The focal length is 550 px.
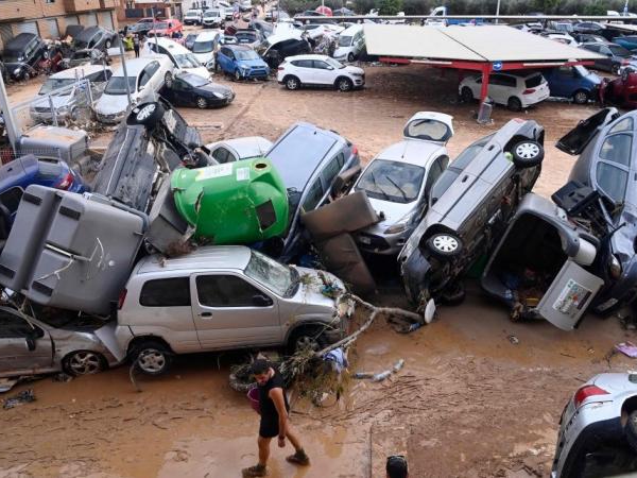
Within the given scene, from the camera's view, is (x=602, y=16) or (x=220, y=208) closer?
(x=220, y=208)

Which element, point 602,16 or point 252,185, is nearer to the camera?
point 252,185

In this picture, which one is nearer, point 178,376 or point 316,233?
point 178,376

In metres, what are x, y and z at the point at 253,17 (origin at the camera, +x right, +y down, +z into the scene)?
(-5.80, -19.73, 49.02)

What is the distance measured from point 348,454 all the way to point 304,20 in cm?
3805

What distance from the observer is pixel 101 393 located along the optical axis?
674cm

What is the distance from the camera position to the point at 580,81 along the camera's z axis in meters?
20.4

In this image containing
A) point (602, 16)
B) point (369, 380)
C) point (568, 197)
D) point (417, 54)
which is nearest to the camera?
point (369, 380)

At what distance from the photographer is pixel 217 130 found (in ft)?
54.9

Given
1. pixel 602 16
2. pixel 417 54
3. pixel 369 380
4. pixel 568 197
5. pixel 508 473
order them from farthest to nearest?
1. pixel 602 16
2. pixel 417 54
3. pixel 568 197
4. pixel 369 380
5. pixel 508 473

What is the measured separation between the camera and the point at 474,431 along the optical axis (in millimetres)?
5712

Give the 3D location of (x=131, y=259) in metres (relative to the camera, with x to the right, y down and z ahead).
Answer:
(-2.37, 0.26, 7.03)

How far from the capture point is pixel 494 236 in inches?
324

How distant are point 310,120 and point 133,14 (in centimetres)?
3772

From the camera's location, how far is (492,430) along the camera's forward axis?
572 cm

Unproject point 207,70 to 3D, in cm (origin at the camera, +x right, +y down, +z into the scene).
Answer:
(-479, -728, 2387)

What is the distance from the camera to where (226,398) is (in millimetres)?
6523

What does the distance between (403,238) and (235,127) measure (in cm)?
982

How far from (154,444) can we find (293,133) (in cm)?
637

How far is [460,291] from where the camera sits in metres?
8.20

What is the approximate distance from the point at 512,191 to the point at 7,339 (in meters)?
7.18

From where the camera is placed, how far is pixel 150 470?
18.2 ft

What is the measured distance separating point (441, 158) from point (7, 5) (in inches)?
1110
